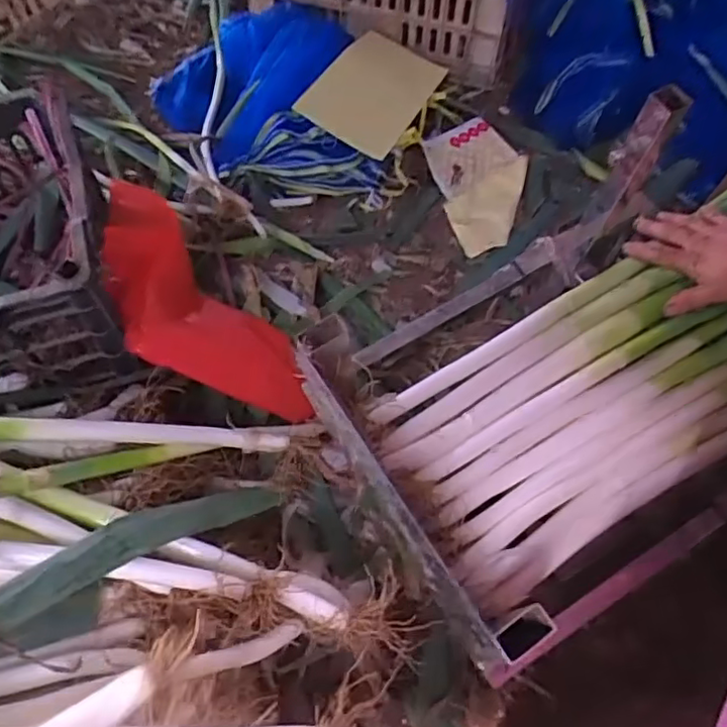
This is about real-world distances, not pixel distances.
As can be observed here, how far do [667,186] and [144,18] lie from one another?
1.053 meters

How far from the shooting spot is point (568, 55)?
109.6 centimetres

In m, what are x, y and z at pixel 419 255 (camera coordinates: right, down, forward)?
(0.089, -0.171, 1.024)

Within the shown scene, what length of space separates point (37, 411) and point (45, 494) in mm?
170

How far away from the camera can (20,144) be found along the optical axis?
83.5 cm

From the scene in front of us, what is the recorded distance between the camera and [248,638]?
560 millimetres

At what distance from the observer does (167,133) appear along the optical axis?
3.735 ft

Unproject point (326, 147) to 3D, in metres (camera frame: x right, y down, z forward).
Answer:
(-0.059, -0.344, 1.029)

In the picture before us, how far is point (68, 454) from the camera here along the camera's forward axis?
2.145 ft

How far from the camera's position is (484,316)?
0.912 metres

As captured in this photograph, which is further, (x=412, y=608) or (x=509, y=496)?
(x=412, y=608)

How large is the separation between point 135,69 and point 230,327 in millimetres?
696

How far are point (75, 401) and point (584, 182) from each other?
2.791 ft

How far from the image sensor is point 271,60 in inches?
40.75

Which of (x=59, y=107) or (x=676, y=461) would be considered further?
(x=59, y=107)

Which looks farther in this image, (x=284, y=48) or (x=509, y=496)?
(x=284, y=48)

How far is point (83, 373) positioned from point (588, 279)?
0.613m

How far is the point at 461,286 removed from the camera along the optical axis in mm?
956

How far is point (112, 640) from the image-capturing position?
54.1 centimetres

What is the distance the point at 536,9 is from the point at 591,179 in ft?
1.184

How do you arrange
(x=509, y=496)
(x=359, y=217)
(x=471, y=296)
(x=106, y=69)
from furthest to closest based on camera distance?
(x=106, y=69) → (x=359, y=217) → (x=471, y=296) → (x=509, y=496)

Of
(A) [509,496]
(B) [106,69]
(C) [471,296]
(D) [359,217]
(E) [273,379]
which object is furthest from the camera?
(B) [106,69]

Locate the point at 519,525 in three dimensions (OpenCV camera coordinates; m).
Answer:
(0.145, 0.151, 0.599)
